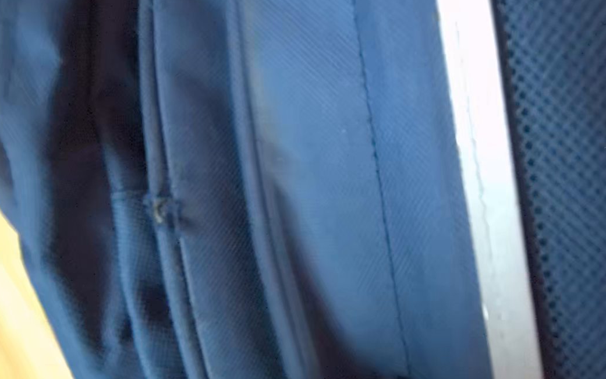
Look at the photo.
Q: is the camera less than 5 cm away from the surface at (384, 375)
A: nope
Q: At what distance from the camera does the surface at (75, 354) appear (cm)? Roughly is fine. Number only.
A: 12
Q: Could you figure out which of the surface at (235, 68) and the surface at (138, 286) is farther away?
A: surface at (138, 286)
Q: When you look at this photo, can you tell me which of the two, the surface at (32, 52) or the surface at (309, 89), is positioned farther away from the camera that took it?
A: surface at (32, 52)
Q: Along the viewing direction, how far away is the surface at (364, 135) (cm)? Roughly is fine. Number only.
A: 8
